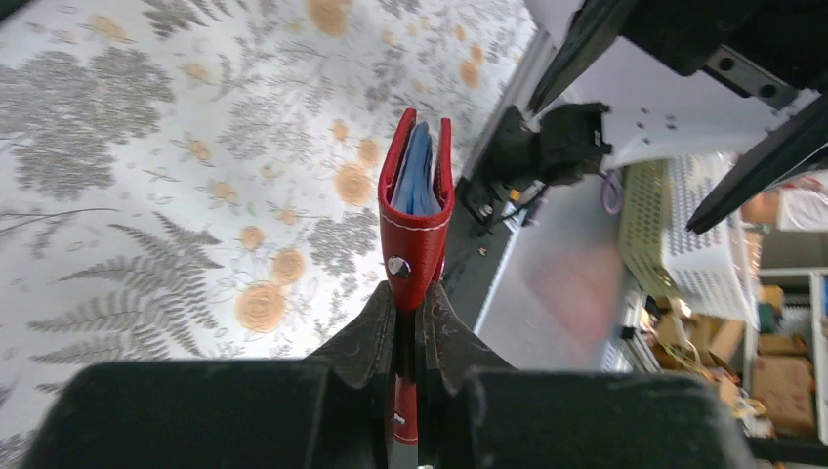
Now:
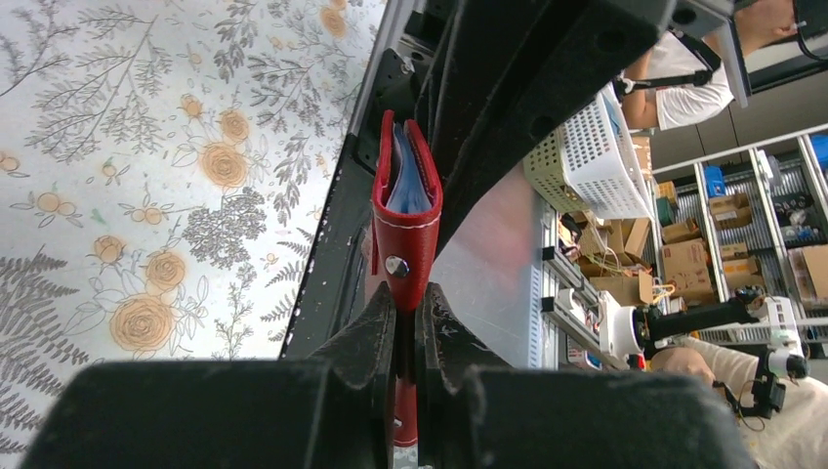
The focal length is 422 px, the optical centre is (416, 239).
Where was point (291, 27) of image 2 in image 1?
[433, 74]
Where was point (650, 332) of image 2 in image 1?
hidden
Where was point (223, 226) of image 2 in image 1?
[340, 238]
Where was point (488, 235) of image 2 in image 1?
[570, 301]
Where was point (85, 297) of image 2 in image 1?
[226, 274]
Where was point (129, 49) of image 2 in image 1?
[306, 76]
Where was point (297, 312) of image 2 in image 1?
hidden
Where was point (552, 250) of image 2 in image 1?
[632, 331]
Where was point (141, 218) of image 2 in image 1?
[280, 217]
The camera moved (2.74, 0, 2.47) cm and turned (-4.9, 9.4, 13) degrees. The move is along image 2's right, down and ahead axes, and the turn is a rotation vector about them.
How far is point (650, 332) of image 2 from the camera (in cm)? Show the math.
Same point in image 1: hidden, so can't triangulate
Estimated depth ≈ 102.4 cm
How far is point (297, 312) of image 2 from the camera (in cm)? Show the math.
Same point in image 1: hidden, so can't triangulate
Estimated depth ≈ 39.8 cm
